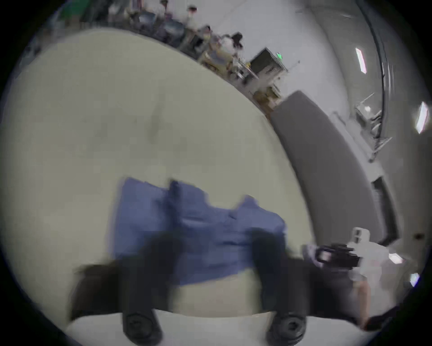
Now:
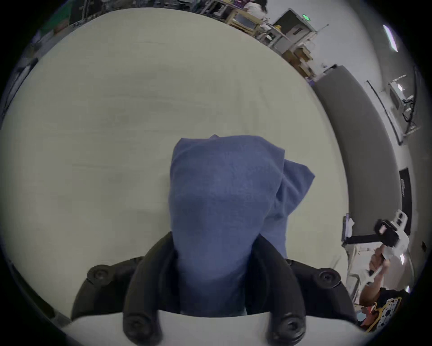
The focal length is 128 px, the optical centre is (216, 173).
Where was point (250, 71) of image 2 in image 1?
[158, 88]
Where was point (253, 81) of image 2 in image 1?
[153, 94]
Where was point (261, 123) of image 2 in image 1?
[130, 122]
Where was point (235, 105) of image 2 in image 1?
[112, 108]
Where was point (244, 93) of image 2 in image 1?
[130, 101]
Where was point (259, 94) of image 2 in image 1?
[150, 103]
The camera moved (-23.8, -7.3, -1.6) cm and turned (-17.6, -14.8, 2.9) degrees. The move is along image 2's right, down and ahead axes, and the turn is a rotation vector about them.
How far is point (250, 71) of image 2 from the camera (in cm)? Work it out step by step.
In image 1: (158, 88)
Lens distortion: too large to triangulate
Depth ≈ 30.5 cm
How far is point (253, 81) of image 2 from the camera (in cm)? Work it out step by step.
In image 1: (153, 94)
Lens distortion: too large to triangulate
Depth ≈ 29.2 cm
